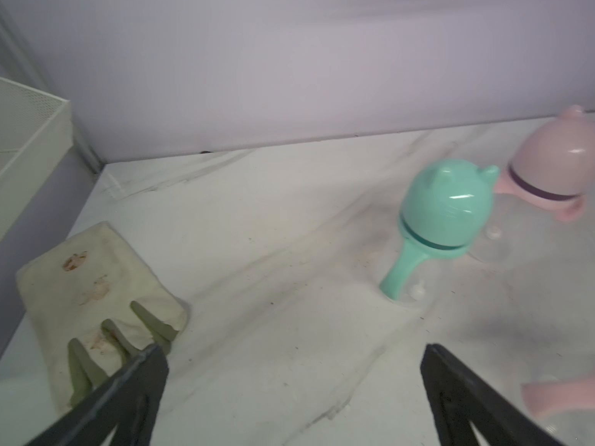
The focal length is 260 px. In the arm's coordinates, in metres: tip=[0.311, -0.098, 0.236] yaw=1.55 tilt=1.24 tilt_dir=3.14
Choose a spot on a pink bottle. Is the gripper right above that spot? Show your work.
Pink bottle: pixel (561, 157)
Where the gripper would land: (308, 434)
Error right in the picture ≈ 0.240 m
Error up in the picture ≈ 0.169 m
Picture right, in the arm's axes = (cos(yaw), sin(yaw)) = (cos(1.55), sin(1.55)) = (0.021, 1.000)
Picture up, in the arm's axes = (-sin(yaw), cos(yaw)) = (-1.000, 0.021)
Move = error right × picture right + error up × picture up = 0.240 × (0.021, 1.000) + 0.169 × (-1.000, 0.021) = (-0.164, 0.244) m
Goal = tip + move = (0.311, -0.098) + (-0.164, 0.244) = (0.147, 0.146) m
Distance to move = √((-0.164)² + 0.244²) = 0.294 m
Lined up (within 0.02 m)? 0.294 ≥ 0.02, so no
